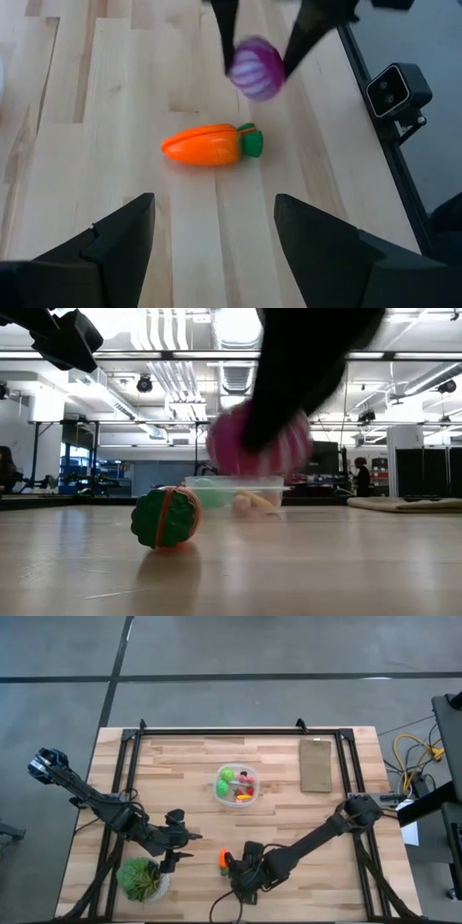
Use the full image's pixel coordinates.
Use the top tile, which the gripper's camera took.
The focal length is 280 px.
How far is the orange toy carrot at x=210, y=144 from the end effector fingertips? -> 13.9 centimeters
